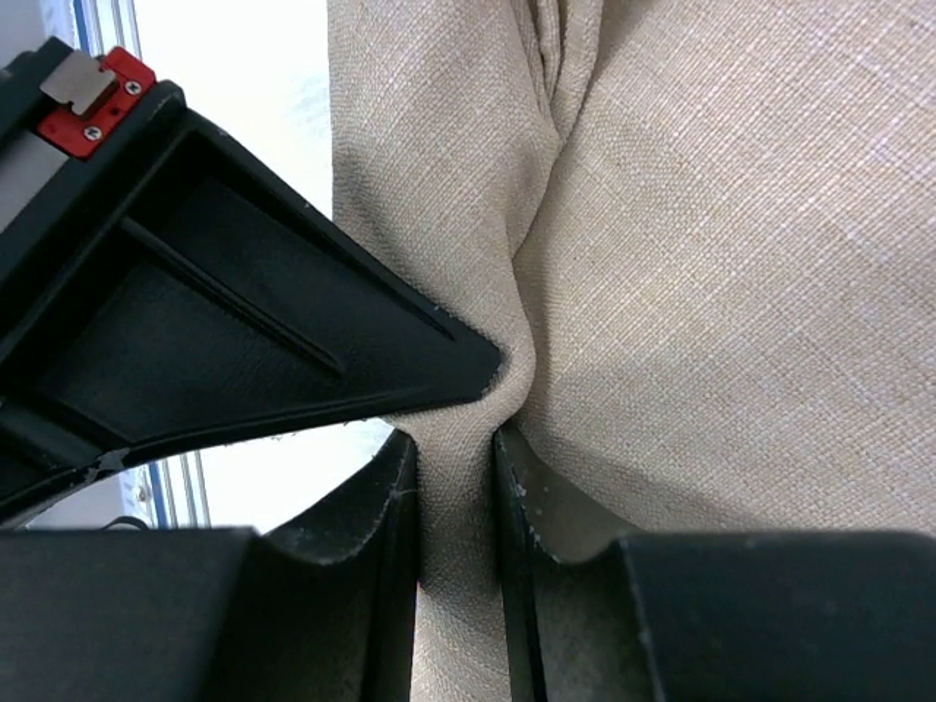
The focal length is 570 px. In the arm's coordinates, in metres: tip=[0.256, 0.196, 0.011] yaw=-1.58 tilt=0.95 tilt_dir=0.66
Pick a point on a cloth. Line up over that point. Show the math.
Cloth: pixel (670, 198)
Spot straight below the gripper: (480, 424)
Offset right in the image ≈ 0.050 m
Offset up in the image ≈ 0.056 m
Image right, in the arm's axes = (cos(yaw), sin(yaw)) = (cos(-1.58), sin(-1.58)) = (-0.009, -1.000)
Image up, in the arm's axes = (-sin(yaw), cos(yaw)) = (1.000, -0.009)
Move = offset right × image right + offset up × image up = 0.050 × (-0.009, -1.000) + 0.056 × (1.000, -0.009) = (0.056, -0.051) m
Goal = tip + move = (0.256, 0.196) + (0.056, -0.051) = (0.312, 0.145) m
Distance to move = √(0.056² + (-0.051)²) = 0.076 m
Already lined up (within 0.02 m)? 0.076 ≥ 0.02, so no
